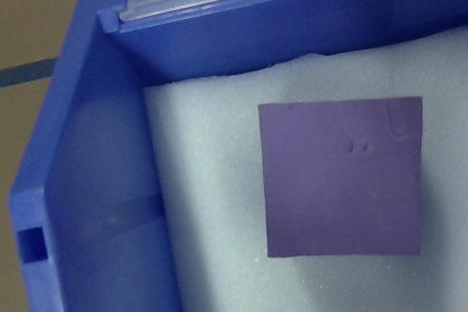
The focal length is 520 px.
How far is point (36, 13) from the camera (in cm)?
29.2
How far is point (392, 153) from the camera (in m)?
0.191
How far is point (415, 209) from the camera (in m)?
0.191
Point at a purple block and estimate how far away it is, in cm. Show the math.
Location: (340, 158)
Endpoints: (264, 182), (419, 175)
Apparent span = sqrt((419 - 264)**2 + (182 - 175)**2) = 155 px
Real span ~ 5.7 cm
Distance from the camera = focal length * real span / apparent span = 520 * 5.7 / 155 = 19.1 cm
